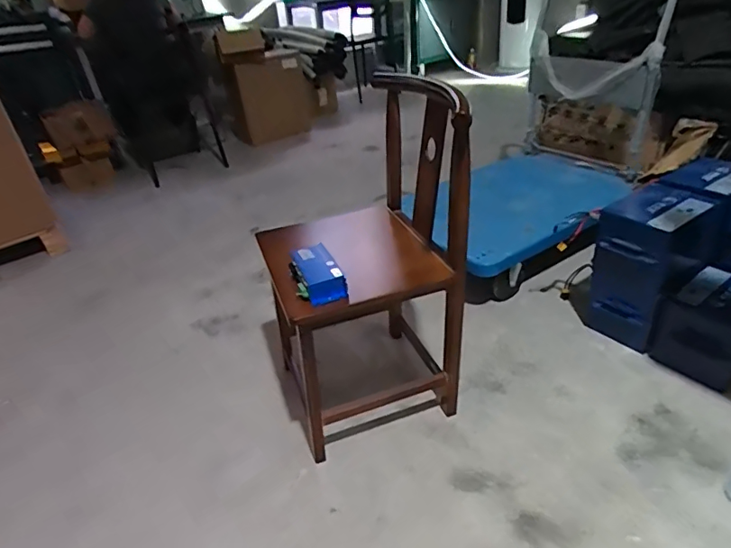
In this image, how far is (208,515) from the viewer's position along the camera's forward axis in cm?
109.0

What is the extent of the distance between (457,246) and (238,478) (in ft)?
2.365

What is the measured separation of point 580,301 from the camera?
1.563m

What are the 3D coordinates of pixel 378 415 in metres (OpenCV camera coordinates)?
(0.032, 0.354, 1.279)

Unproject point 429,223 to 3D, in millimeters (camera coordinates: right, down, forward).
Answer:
(146, -113, 1158)

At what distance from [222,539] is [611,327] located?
1.105m

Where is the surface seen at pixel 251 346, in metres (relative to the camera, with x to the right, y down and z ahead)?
(-0.316, 0.201, 1.419)

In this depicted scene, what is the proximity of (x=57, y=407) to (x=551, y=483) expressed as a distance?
1261 millimetres

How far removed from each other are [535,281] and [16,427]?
5.213 ft

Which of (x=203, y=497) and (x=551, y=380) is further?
(x=551, y=380)

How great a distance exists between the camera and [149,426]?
137.8 centimetres

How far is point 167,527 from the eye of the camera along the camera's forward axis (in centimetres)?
109.6

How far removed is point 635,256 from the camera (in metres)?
1.252

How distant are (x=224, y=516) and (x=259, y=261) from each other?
957 mm

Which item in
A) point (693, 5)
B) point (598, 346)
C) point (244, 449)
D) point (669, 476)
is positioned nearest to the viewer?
point (669, 476)

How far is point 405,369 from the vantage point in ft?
4.516

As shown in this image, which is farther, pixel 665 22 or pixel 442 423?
pixel 665 22

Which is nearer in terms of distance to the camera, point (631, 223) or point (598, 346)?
point (631, 223)

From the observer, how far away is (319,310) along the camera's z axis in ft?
3.276

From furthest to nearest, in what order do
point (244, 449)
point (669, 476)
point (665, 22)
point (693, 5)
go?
point (693, 5) > point (665, 22) > point (244, 449) > point (669, 476)

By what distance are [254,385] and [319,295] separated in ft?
1.655

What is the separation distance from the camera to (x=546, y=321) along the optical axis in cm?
156.6

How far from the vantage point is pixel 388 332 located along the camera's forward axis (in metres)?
1.557
